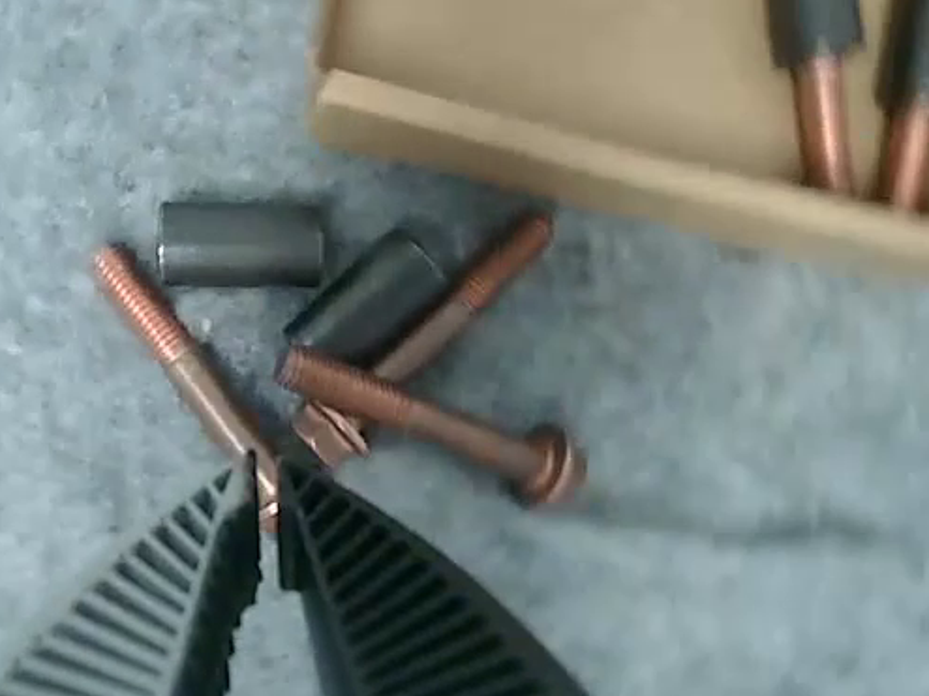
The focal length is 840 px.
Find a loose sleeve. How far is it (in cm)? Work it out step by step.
Location: (241, 242)
Endpoints: (156, 241), (327, 243)
Apparent size = √((327 - 156)² + (243 - 241)²) = 171 px
True size ≈ 3.5 cm
Distance = focal length × true size / apparent size = 840 × 3.5 / 171 = 17.2 cm
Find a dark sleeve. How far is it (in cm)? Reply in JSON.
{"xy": [368, 299], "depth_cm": 17.9}
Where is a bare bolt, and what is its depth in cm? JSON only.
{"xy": [425, 417], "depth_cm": 17.8}
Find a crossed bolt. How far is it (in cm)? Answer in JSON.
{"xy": [490, 271], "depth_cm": 18.5}
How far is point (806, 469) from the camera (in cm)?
19.1
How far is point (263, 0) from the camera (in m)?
0.182
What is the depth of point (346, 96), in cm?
15.8
